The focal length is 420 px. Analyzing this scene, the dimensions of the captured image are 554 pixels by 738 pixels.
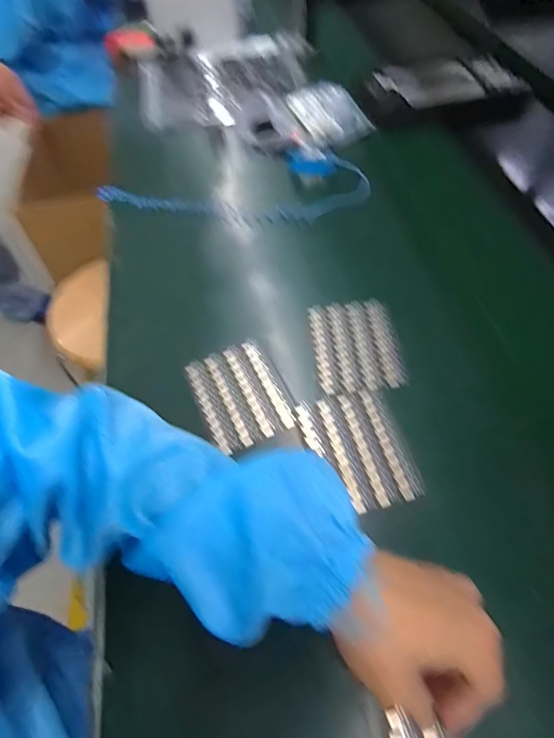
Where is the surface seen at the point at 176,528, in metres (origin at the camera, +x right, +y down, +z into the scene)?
(-0.057, 0.091, 0.238)

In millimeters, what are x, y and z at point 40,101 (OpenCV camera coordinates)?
(-569, -646, 1008)

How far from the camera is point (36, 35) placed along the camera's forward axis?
0.935 meters

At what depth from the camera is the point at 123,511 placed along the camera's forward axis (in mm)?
245

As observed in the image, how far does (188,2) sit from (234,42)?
94 millimetres

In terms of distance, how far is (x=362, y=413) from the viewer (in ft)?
1.214

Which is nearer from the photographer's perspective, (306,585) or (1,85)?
(306,585)

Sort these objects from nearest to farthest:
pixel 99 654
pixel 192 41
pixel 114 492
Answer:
pixel 114 492 → pixel 99 654 → pixel 192 41

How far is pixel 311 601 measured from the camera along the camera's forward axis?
8.44 inches

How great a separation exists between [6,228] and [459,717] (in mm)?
1998

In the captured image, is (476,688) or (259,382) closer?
(476,688)

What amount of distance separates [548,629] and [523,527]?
0.093 metres

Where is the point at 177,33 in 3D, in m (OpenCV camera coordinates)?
(-0.182, -0.616, 0.767)

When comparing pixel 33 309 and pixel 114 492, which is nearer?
pixel 114 492

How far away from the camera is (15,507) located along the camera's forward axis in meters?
0.230

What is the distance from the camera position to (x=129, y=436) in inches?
10.06

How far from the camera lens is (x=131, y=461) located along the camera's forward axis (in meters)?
0.248

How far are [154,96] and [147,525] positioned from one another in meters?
0.680

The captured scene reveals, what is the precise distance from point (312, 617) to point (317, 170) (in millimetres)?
518

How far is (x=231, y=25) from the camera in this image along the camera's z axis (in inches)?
30.29

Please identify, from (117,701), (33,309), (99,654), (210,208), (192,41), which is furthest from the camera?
(33,309)

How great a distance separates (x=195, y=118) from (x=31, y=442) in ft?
1.967

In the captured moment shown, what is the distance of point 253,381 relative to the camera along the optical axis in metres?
0.395
